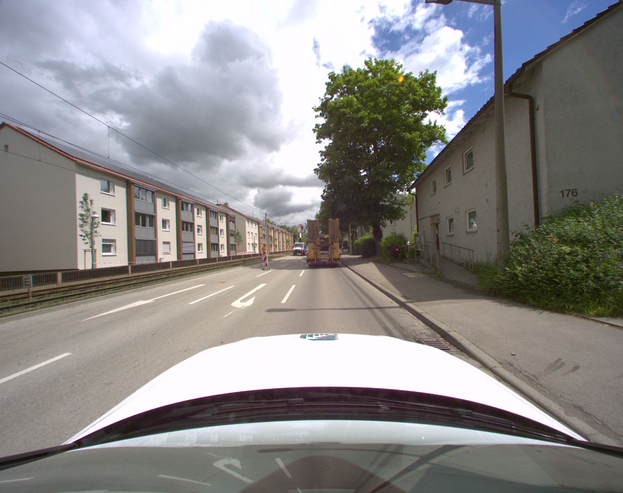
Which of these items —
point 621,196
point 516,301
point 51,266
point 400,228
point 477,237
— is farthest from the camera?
point 400,228

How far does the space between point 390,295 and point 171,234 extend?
29.2 m

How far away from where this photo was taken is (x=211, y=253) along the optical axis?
120 feet

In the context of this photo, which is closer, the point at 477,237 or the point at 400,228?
the point at 477,237

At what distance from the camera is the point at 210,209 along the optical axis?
3652cm

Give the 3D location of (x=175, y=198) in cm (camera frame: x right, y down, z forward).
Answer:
(-1746, -570, 2903)

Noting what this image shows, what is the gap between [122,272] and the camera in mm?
15254

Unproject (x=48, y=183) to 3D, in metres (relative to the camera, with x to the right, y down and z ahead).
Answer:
(-20.55, -4.65, 17.95)

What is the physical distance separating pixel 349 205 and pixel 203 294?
15.8m

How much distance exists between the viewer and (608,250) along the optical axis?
444 cm

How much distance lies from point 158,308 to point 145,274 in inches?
534

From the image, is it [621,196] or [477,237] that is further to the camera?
[477,237]

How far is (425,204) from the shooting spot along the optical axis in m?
17.2

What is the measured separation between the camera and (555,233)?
535 centimetres

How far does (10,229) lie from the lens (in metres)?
18.2

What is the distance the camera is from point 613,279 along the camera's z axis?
13.8 feet

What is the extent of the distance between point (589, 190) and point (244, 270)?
53.8 ft

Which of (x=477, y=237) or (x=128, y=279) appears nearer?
(x=477, y=237)

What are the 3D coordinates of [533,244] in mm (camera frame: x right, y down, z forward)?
(5052, -3, 5420)

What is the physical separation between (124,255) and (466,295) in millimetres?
26735

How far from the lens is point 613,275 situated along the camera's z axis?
4.23 metres

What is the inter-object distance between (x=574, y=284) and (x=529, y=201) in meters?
3.72

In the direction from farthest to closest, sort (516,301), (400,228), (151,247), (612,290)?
(400,228) > (151,247) > (516,301) > (612,290)
